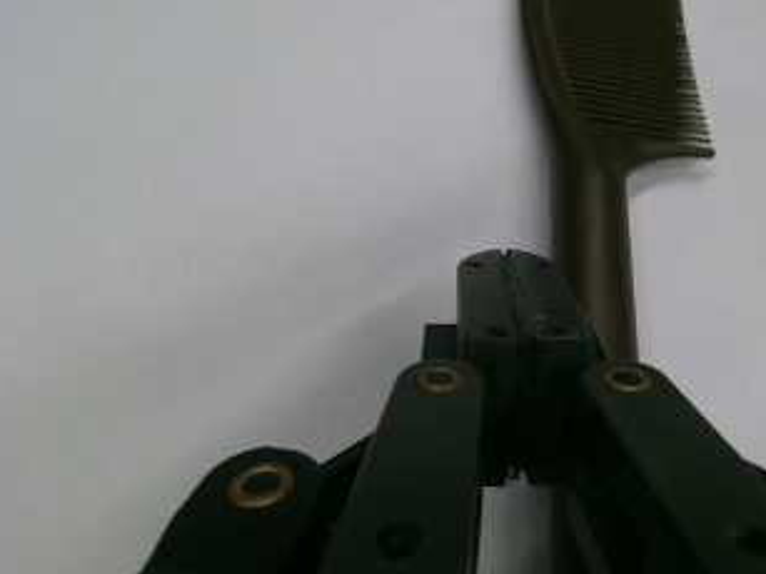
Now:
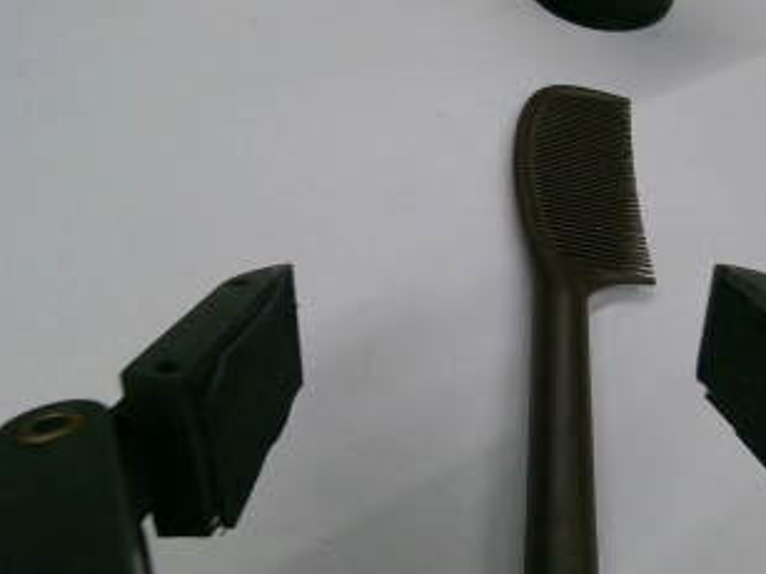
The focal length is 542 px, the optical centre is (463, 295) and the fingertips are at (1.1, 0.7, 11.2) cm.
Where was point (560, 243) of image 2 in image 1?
[586, 105]
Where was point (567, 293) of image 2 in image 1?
[598, 171]
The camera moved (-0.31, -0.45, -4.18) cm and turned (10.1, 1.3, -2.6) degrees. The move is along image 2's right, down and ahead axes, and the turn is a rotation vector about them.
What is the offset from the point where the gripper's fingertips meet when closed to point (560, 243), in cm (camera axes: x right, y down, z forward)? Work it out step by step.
Match in image 1: (586, 105)
Lens distortion: small
With the camera's turn undone = (586, 105) rotated by (-10.1, -1.3, 2.6) degrees = (574, 213)
Shift in y = 213 - 243 = -30 px
Pixels from centre = 213 - 295 = -82 px
Depth = (focal length · move down - pixels from centre · move ahead) / shift = (542 · (-0.45) - (-82) · (-4.18)) / (-30) = (-243.9 - 342.76) / (-30) = -586.66 / (-30) = 19.6 cm
Right of the camera = (x - centre x) · depth / focal length = (560 - 463) · 19.6 / 542 = 3.5 cm
Down from the camera = (y - centre y) · depth / focal length = (243 - 295) · 19.6 / 542 = -1.9 cm
From the fingertips = (right, down, depth) - fingertips = (3.5, -1.9, 19.6) - (1.1, 0.7, 11.2) = (2.4, -2.6, 8.4) cm
Between the fingers? no
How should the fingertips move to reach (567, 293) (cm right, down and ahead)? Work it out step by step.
Match in image 1: (598, 171)
Lens distortion: small
With the camera's turn undone = (598, 171) rotated by (-10.1, -1.3, 2.6) degrees = (585, 275)
Shift in x = 585 - 567 = 18 px
Pixels from centre = 585 - 463 = 122 px
Depth = (focal length · move right - pixels from centre · move ahead) / shift = (542 · (-0.31) - 122 · (-4.18)) / 18 = (-168.02 - (-509.96)) / 18 = 341.94 / 18 = 19.0 cm
Right of the camera = (x - centre x) · depth / focal length = (567 - 463) · 19.0 / 542 = 3.6 cm
Down from the camera = (y - centre y) · depth / focal length = (293 - 295) · 19.0 / 542 = -0.1 cm
From the fingertips = (right, down, depth) - fingertips = (3.6, -0.1, 19.0) - (1.1, 0.7, 11.2) = (2.5, -0.8, 7.8) cm
Between the fingers? no
